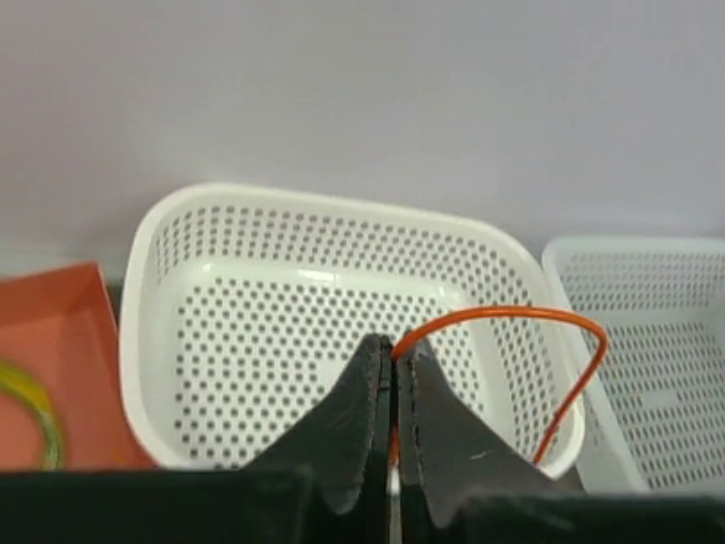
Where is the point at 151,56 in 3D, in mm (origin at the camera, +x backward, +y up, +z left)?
(-441, 135, 132)

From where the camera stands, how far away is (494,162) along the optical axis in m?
0.59

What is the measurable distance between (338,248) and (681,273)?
0.38 metres

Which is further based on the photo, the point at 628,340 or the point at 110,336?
the point at 628,340

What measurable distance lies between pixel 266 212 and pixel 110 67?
17.7 cm

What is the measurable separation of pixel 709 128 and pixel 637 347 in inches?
9.91

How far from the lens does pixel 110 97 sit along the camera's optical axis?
46.2cm

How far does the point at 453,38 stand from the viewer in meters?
0.47

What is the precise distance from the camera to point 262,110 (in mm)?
497

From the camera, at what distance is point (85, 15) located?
1.336 feet

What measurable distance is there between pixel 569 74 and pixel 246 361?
33.7cm

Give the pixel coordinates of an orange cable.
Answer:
(517, 311)

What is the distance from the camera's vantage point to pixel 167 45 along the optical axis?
0.44 meters

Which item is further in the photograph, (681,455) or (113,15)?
(681,455)

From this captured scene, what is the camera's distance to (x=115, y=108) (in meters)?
0.47

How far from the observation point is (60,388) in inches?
20.12

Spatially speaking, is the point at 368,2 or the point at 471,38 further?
the point at 471,38

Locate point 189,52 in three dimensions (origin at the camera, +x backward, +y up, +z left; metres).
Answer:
(-0.443, 0.138, 0.109)
